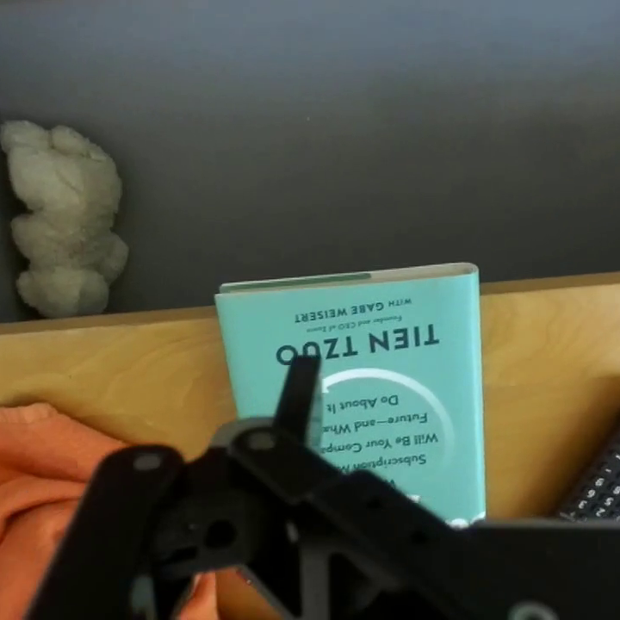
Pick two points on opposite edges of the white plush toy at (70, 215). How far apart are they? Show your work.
Real span ≈ 9.1 cm
Opposite edges: (12, 222), (116, 210)
Apparent span = √((116 - 12)² + (222 - 210)²) = 105 px
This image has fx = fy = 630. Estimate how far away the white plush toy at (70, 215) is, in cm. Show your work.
Distance from the camera = focal length · real span / apparent span = 630 · 9.1 / 105 = 54.6 cm
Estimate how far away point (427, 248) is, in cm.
63.4
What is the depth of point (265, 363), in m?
0.39
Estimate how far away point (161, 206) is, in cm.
62.1
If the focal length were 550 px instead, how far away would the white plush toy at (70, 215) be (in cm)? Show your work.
Distance from the camera = focal length · real span / apparent span = 550 · 9.1 / 105 = 47.7 cm
